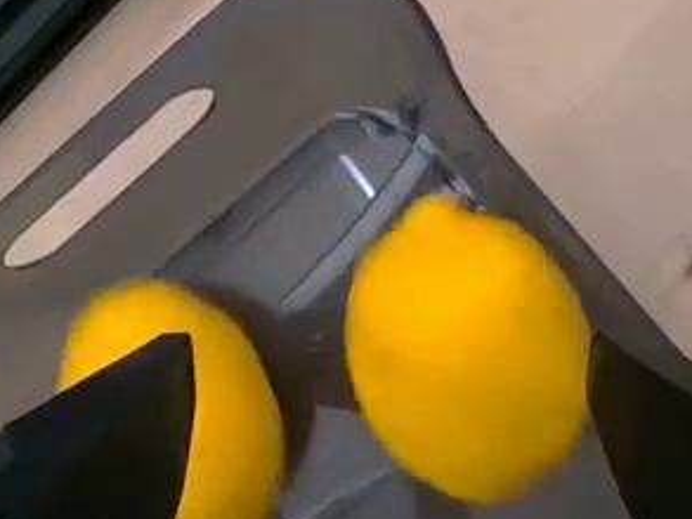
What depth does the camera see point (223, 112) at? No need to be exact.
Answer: The camera is 9 inches from point (223, 112).
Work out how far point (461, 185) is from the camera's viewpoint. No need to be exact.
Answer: It's roughly 8 inches from the lens.
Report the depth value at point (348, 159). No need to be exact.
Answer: I'd estimate 8 inches.
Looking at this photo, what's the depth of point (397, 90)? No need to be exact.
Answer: Somewhere near 8 inches.
